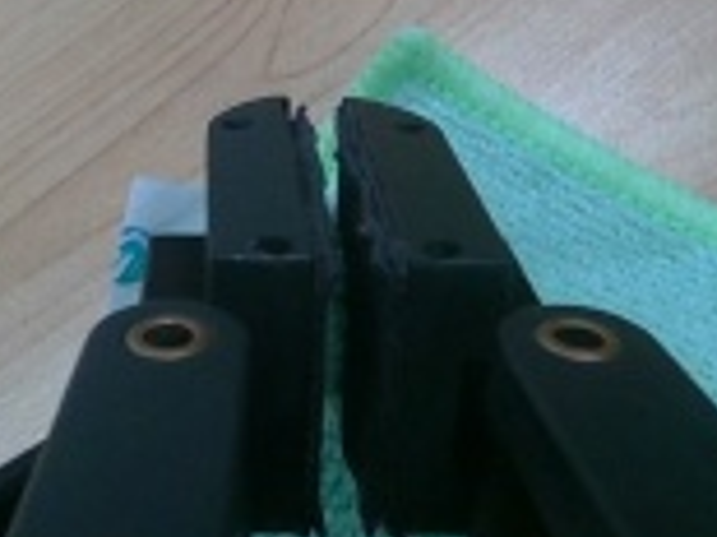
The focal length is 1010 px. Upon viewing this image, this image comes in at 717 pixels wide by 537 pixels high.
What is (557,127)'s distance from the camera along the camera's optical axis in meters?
0.172

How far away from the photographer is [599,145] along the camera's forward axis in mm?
172

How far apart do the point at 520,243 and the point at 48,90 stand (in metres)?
0.084

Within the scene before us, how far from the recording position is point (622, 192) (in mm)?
168

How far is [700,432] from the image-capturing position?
69mm

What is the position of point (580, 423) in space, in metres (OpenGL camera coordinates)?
(0.014, -0.010, -0.070)

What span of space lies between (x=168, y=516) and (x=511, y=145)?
0.121 metres

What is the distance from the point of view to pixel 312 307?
8.1 cm

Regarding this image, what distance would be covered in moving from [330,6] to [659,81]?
0.058 m

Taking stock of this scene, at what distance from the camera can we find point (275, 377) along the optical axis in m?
0.082

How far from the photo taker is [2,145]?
16.4cm

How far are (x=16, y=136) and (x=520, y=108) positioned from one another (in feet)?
0.281

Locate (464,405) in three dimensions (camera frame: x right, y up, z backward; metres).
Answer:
(0.008, -0.011, -0.084)

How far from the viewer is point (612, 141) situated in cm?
17.2

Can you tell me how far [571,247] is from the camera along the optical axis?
162 millimetres

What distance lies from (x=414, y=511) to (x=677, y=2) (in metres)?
0.130

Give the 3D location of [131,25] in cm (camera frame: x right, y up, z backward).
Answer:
(-4.1, 4.4, -17.4)
